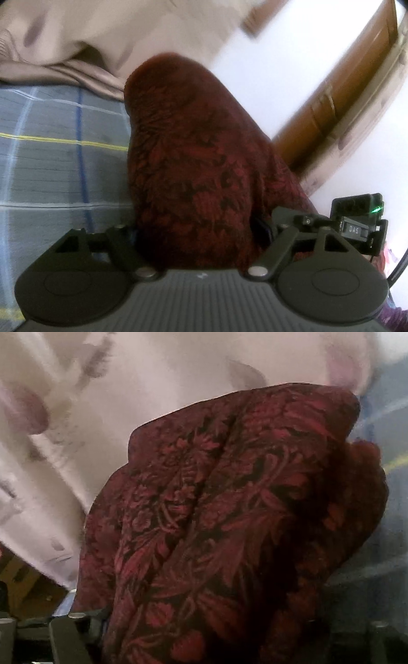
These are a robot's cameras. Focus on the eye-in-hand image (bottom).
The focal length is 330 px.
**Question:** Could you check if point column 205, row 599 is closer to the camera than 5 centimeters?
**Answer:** No.

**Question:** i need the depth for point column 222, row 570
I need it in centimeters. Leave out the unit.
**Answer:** 7.8

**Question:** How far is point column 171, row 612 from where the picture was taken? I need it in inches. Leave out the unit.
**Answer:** 3.0

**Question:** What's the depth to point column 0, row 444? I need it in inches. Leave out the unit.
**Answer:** 29.4

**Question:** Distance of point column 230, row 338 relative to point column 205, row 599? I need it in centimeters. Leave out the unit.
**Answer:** 46.0

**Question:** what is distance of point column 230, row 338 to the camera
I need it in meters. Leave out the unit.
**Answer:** 0.453

